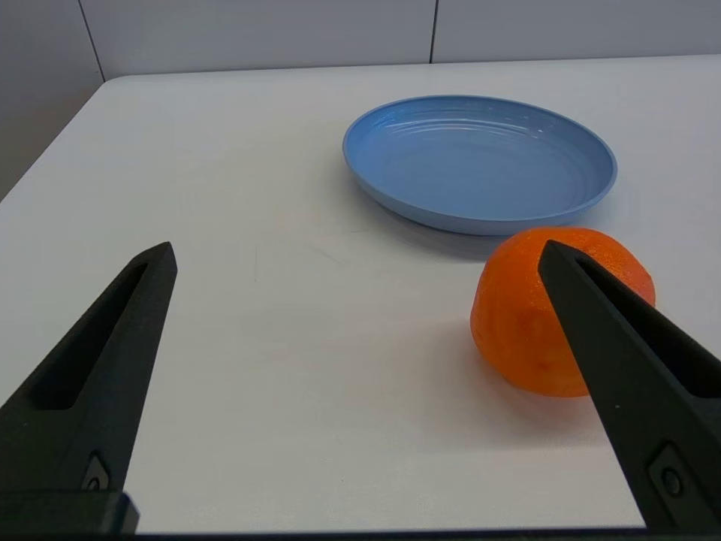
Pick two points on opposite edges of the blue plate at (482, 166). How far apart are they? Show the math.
True span ≈ 19.4 cm
Edges: (343, 147), (612, 183)
Span in pixels = √((612 - 343)² + (183 - 147)²) = 271 px
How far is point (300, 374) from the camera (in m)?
0.250
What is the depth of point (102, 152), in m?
0.441
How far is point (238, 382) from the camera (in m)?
0.247
